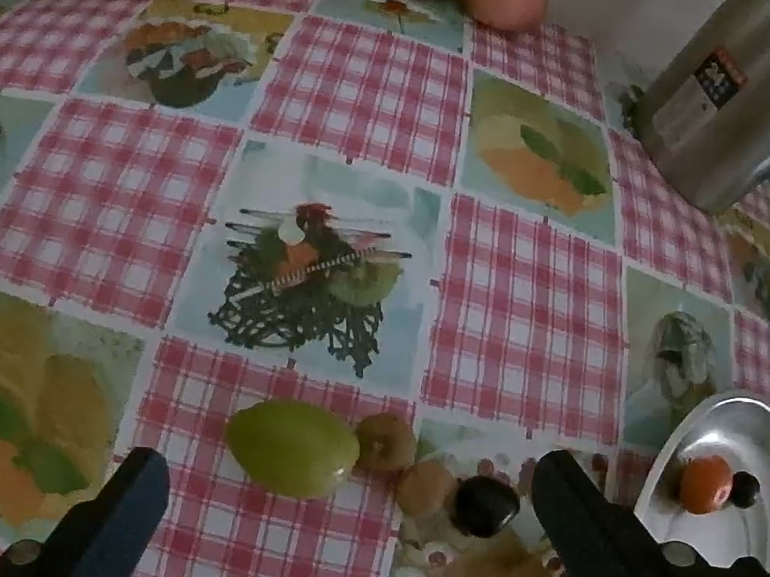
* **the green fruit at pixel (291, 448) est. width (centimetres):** 4.9
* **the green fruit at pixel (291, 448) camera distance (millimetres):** 173
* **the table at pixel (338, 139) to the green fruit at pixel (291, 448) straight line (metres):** 0.173
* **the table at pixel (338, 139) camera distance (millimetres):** 260
